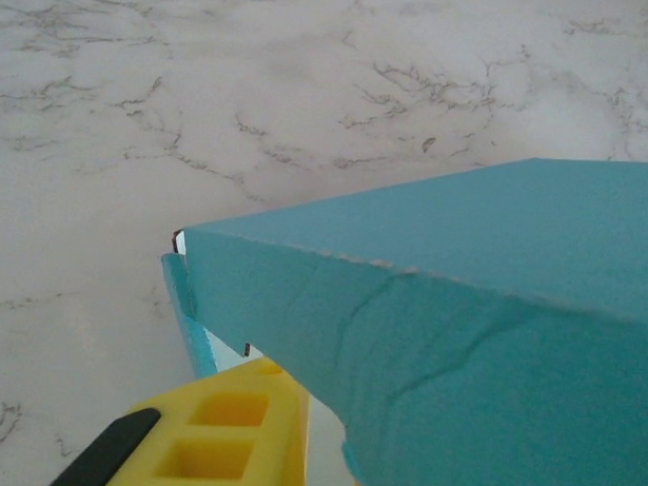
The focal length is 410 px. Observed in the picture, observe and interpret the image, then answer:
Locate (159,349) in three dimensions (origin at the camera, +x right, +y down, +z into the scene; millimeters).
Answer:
(-60, 39, 150)

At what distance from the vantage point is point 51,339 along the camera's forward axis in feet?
0.466

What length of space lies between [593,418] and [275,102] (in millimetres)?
208

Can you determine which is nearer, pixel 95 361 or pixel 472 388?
pixel 472 388

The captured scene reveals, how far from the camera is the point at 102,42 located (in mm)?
204

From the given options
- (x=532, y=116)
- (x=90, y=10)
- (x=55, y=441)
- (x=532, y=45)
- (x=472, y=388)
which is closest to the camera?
(x=472, y=388)

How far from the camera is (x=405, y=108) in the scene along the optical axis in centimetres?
24.6

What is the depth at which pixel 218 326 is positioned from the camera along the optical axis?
0.362ft

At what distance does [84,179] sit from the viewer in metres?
0.171

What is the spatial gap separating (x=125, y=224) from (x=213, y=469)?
0.131 m

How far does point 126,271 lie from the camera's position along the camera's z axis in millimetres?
159

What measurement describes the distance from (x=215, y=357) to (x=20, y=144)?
124 mm

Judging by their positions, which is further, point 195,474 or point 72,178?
point 72,178

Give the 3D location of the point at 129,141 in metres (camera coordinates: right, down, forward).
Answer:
(-0.087, -0.045, 0.184)

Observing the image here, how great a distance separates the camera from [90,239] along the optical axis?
0.161 m

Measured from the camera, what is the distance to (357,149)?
22.1 centimetres

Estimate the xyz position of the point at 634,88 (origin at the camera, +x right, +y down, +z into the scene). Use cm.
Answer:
(26.1, -13.0, 34.0)

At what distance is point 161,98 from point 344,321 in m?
0.178

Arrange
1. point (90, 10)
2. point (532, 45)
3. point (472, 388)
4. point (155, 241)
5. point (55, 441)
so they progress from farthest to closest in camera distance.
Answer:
1. point (532, 45)
2. point (90, 10)
3. point (155, 241)
4. point (55, 441)
5. point (472, 388)

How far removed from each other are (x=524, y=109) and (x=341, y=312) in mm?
275

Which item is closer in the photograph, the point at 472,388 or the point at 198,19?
the point at 472,388

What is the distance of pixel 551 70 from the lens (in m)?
0.314
